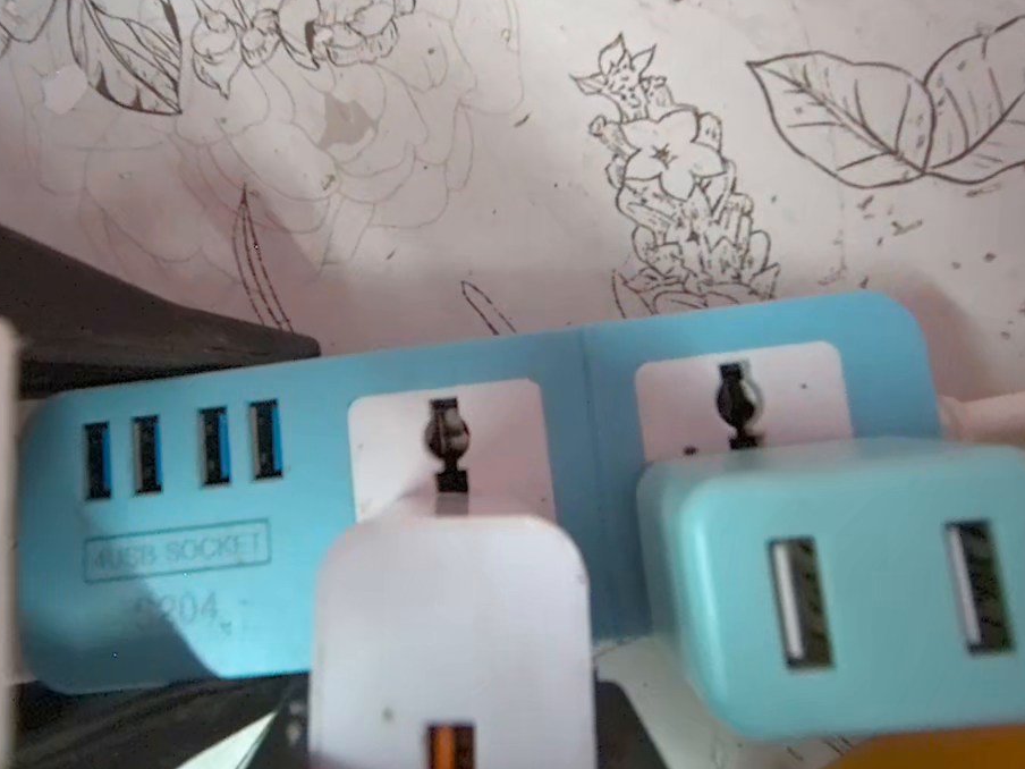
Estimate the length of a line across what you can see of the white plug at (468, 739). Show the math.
True span ≈ 2.8 cm
Endpoints: (310, 739), (594, 739)
Apparent span = 594 − 310 = 284 px
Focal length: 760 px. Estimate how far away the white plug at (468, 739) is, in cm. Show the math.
Distance = focal length × true span ÷ apparent span = 760 × 2.8 ÷ 284 = 7.5 cm
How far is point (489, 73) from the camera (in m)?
0.17
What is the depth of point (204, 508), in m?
0.12
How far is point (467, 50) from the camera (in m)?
0.17
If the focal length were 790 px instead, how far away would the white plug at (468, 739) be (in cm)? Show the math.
Distance = focal length × true span ÷ apparent span = 790 × 2.8 ÷ 284 = 7.8 cm
